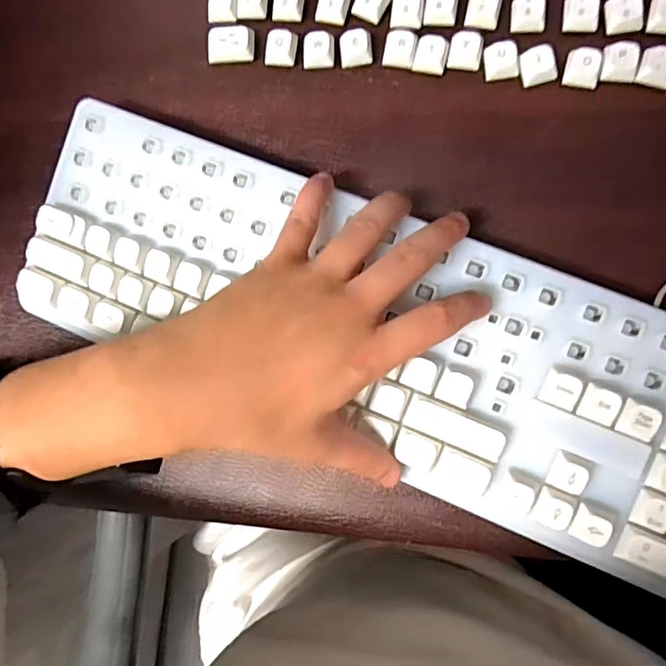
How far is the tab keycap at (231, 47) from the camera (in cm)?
32.2
